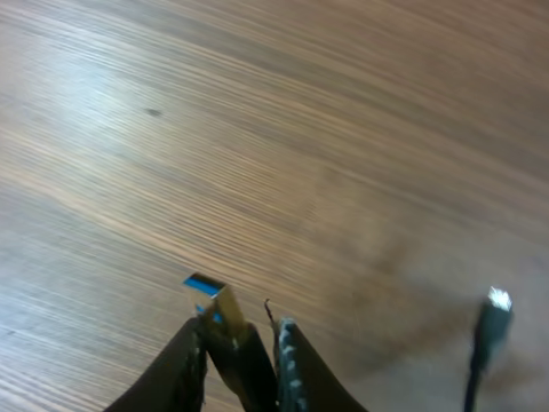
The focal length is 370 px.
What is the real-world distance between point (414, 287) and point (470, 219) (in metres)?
0.061

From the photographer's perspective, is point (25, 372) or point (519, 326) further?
point (519, 326)

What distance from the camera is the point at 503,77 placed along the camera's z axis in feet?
0.848

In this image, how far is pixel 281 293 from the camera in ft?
0.854

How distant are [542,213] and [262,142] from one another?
199 mm

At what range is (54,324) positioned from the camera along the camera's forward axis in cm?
25.0

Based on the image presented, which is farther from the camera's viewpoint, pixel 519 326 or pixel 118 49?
pixel 519 326

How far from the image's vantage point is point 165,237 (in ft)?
0.820

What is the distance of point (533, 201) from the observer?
26.8cm

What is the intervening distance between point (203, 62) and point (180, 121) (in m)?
0.042

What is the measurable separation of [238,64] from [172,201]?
4.00 inches

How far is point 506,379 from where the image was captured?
27.9 centimetres

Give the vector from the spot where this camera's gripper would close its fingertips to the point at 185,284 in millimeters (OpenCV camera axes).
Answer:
(-53, 20, 158)

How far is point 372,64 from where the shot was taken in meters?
0.251

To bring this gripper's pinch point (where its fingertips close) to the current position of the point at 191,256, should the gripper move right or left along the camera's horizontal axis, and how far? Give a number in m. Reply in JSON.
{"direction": "left", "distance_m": 0.048}

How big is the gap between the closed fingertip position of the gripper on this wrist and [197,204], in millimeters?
165

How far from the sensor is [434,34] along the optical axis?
9.92 inches

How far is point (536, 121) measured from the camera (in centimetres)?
26.3

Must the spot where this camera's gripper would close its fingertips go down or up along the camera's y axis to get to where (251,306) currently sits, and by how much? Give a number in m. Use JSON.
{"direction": "down", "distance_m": 0.036}

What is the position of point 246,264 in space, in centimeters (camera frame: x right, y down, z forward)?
(-2.0, 4.1, 25.6)

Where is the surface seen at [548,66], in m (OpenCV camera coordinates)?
(0.181, -0.092, 0.260)

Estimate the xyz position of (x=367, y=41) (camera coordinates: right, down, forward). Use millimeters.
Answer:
(61, -108, 249)

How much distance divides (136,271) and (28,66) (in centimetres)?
15.5

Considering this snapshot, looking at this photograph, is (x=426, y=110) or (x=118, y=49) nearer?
(x=118, y=49)

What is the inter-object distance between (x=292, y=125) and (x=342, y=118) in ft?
0.111
